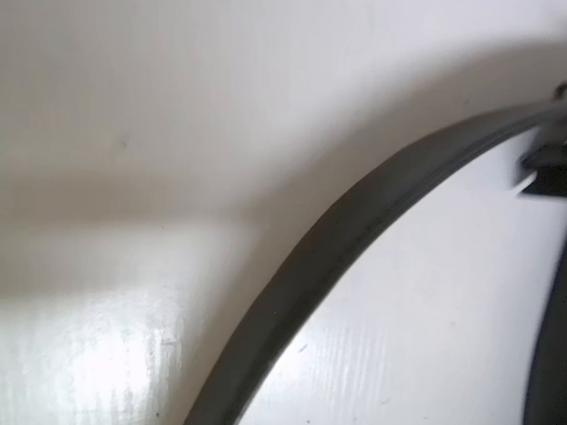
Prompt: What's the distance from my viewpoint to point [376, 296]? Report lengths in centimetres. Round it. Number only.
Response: 18

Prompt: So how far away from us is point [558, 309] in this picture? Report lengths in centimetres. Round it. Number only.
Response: 22

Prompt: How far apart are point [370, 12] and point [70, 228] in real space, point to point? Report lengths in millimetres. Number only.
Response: 118

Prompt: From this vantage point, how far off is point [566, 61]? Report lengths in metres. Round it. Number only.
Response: 0.20

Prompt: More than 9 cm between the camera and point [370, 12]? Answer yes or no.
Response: Yes

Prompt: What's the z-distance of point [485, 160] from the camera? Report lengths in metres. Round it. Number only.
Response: 0.19

